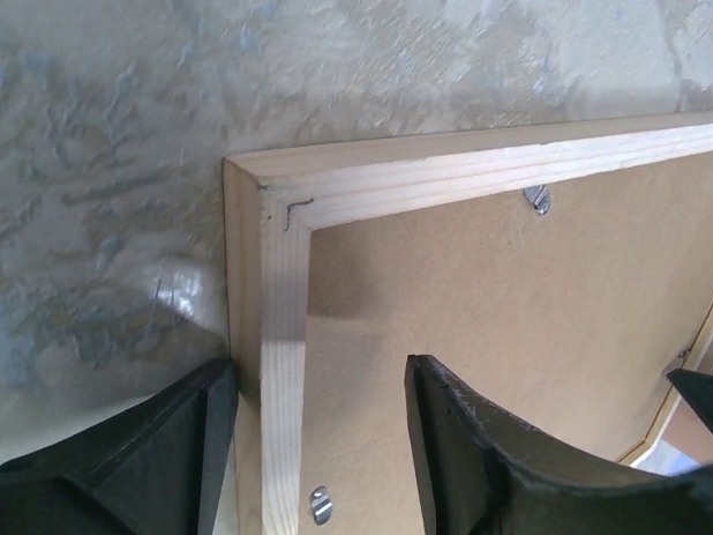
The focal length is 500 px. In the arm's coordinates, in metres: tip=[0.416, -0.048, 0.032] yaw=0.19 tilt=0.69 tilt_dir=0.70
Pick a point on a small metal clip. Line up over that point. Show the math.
Small metal clip: at (543, 201)
Going straight down, the gripper lands at: (304, 348)
Offset right in the image ≈ 0.112 m
Offset up in the image ≈ 0.025 m
Image right, in the arm's axes = (cos(yaw), sin(yaw)) = (cos(0.19), sin(0.19)) = (0.982, 0.189)
Image up, in the arm's axes = (-sin(yaw), cos(yaw)) = (-0.189, 0.982)
Move = offset right × image right + offset up × image up = 0.112 × (0.982, 0.189) + 0.025 × (-0.189, 0.982) = (0.105, 0.046) m
New position = tip + move = (0.416, -0.048) + (0.105, 0.046) = (0.521, -0.002) m
Length of the move = √(0.105² + 0.046²) = 0.115 m
Lined up before moving (within 0.02 m)? 0.115 ≥ 0.02, so no
